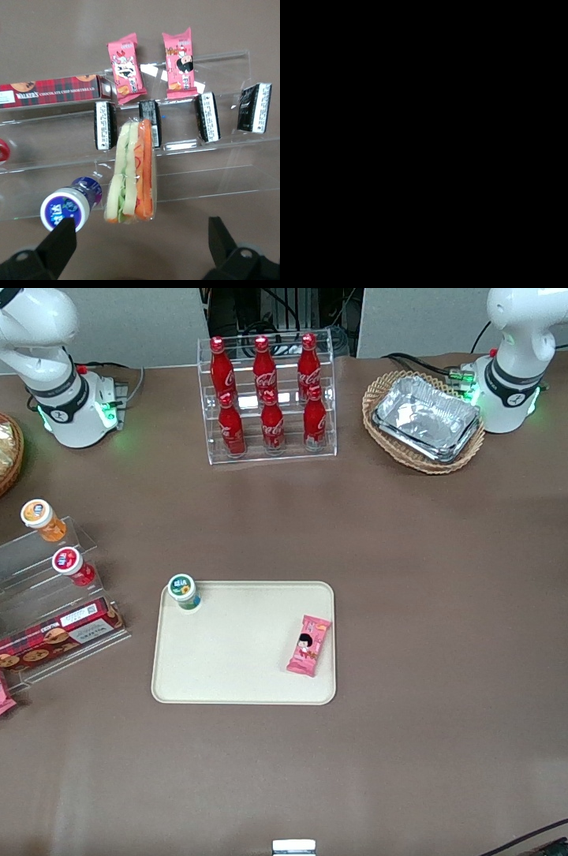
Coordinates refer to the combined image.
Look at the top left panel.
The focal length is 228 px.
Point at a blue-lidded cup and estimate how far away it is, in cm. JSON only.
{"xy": [64, 207], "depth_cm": 26.8}
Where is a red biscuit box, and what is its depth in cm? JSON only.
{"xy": [32, 94], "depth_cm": 37.9}
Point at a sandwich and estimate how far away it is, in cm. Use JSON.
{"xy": [133, 173], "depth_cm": 27.7}
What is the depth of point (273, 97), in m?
0.471
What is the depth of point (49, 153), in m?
0.500
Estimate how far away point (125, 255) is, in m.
0.517
